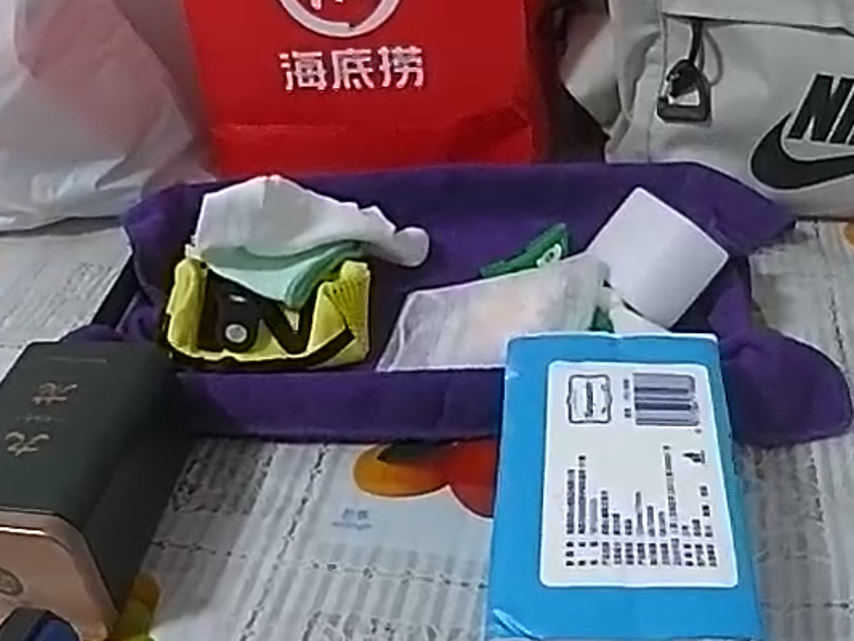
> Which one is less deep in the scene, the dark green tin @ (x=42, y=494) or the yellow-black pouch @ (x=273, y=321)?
the dark green tin
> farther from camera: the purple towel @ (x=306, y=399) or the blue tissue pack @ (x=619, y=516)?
the purple towel
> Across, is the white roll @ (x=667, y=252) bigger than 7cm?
no
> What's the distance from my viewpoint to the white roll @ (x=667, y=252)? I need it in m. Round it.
0.47m
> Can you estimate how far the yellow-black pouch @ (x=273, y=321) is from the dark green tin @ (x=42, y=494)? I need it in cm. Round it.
18cm
